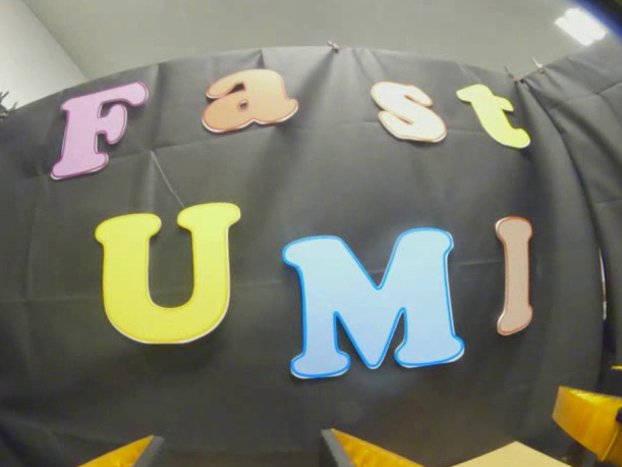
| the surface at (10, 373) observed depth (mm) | 529 |
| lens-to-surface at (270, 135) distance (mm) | 843 |
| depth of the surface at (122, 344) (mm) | 611 |
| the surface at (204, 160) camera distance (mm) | 806 |
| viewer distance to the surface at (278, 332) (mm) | 655 |
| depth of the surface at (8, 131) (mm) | 760 |
